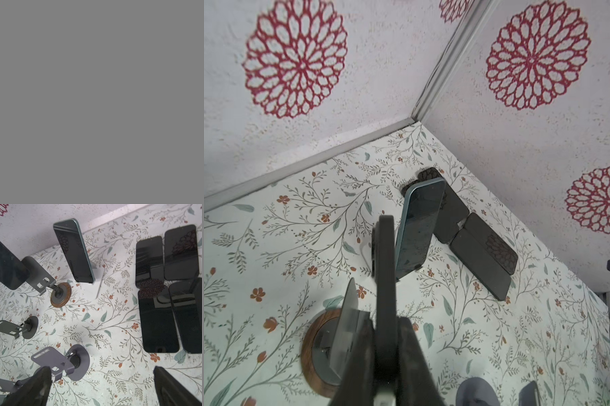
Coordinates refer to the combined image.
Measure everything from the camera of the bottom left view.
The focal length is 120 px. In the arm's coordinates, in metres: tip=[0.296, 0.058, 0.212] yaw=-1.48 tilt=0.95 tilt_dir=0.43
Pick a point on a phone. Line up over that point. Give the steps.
Phone: pixel (74, 251)
Spot straight below the gripper: (139, 364)
Error right in the picture ~ -0.107 m
Error up in the picture ~ 0.238 m
Picture right, in the arm's axes = (cos(yaw), sin(yaw)) = (cos(-1.48), sin(-1.48)) = (0.091, -0.996)
Picture up, in the arm's axes = (-sin(yaw), cos(yaw)) = (0.996, 0.091)
Move = error right * picture right + error up * picture up = -0.107 * (0.091, -0.996) + 0.238 * (0.996, 0.091) = (0.227, 0.128) m
Goal = tip + move = (0.296, 0.058) + (0.227, 0.128) = (0.523, 0.186) m
Length of the move = sqrt(0.227**2 + 0.128**2) = 0.261 m
Lined up before the move (within 0.02 m)? 0.261 >= 0.02, so no
